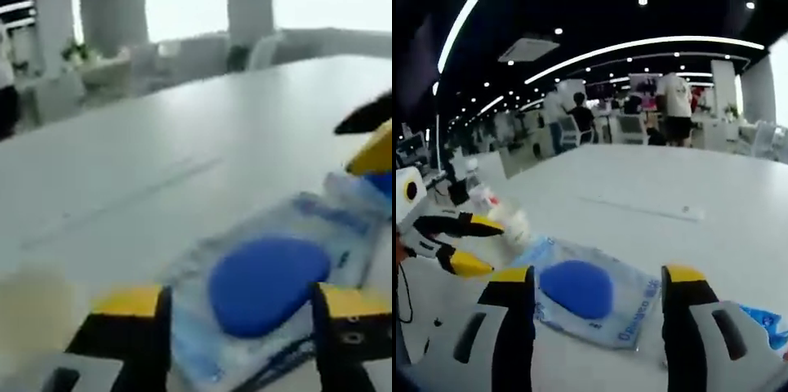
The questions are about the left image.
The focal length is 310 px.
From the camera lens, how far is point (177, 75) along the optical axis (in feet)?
8.233

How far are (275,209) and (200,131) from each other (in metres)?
0.327

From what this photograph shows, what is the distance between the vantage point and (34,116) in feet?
8.627

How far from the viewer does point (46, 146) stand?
0.648 meters

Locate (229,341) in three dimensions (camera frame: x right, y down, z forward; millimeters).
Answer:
(19, 97, 187)

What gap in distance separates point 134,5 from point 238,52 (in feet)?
9.129

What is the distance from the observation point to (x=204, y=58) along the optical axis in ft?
7.781

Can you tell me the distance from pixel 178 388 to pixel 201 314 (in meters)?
0.057

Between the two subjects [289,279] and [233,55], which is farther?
[233,55]

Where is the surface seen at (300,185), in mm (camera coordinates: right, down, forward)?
(126, -11, 360)

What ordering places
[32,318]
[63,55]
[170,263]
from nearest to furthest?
[32,318]
[170,263]
[63,55]

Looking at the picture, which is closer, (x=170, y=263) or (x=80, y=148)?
(x=170, y=263)

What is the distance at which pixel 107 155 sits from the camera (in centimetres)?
53.9

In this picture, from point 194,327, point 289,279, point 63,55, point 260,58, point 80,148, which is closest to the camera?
point 194,327

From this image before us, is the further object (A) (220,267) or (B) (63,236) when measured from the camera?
(B) (63,236)

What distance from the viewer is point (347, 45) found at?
2015 mm

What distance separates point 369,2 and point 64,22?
194.70 inches

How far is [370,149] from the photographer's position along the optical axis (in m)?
0.131

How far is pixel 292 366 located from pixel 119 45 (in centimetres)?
563.3

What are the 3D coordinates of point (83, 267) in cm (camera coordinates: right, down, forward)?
(-11.2, 7.1, 28.4)

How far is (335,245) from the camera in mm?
248

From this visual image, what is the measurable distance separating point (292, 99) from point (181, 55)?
1.923m

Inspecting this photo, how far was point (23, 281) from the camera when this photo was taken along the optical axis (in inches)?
6.18
